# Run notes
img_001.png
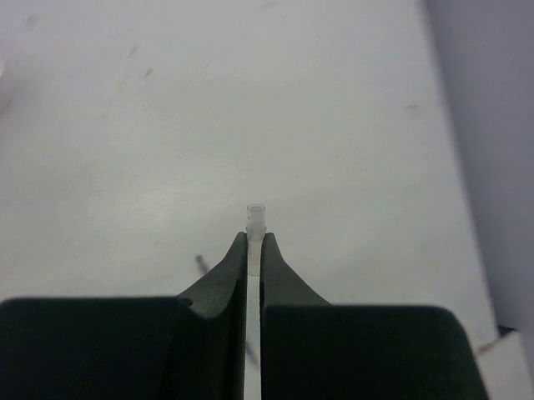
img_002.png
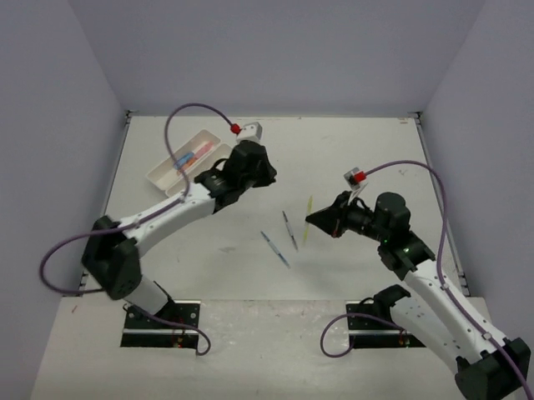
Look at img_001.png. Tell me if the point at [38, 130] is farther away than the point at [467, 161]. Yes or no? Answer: no
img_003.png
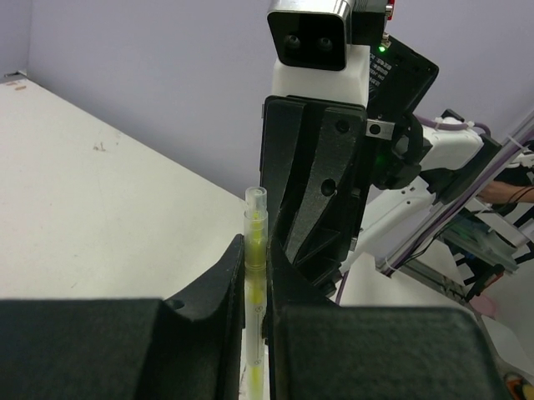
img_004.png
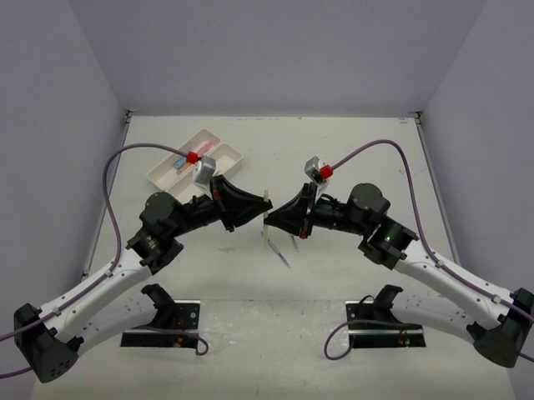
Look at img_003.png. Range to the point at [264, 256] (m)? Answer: About 0.146 meters.
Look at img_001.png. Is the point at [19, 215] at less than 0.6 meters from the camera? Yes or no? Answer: yes
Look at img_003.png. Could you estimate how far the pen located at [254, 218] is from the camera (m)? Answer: Close to 0.142 meters.
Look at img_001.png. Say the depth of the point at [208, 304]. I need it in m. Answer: The point at [208, 304] sits about 0.074 meters away.
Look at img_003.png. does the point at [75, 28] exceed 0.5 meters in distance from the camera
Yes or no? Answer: yes
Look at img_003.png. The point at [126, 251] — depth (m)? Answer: Close to 0.536 meters.
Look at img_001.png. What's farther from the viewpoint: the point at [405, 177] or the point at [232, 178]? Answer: The point at [405, 177] is further.
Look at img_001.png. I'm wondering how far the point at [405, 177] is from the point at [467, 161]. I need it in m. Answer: Around 0.203 meters.
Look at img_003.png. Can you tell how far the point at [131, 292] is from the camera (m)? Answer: That's 0.487 meters.
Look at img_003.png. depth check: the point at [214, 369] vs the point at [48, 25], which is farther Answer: Probably the point at [48, 25].
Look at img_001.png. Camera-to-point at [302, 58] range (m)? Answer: About 0.447 meters from the camera.
